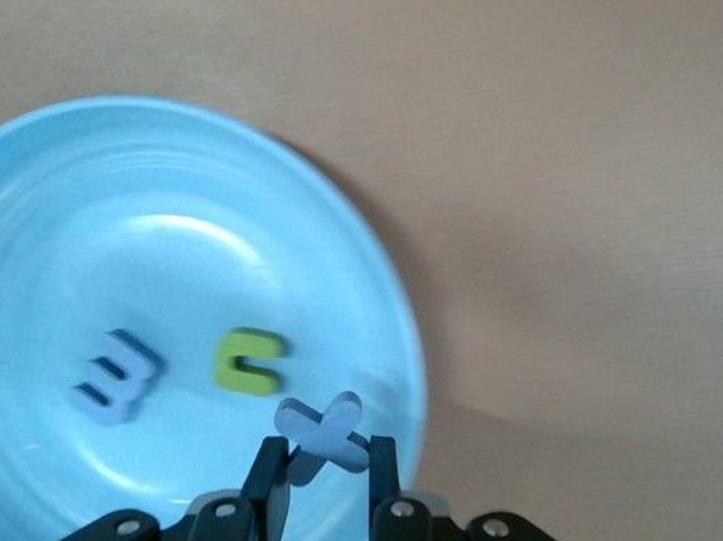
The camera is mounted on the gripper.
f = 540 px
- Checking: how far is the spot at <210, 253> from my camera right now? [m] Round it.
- Approx. 0.20 m
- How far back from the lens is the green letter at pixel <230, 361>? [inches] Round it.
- Approx. 8 in
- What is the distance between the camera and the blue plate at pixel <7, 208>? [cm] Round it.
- Approx. 20 cm
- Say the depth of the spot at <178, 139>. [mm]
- Approx. 184 mm
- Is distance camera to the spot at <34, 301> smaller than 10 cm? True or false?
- False
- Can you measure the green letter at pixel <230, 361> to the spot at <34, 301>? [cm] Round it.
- Approx. 8 cm
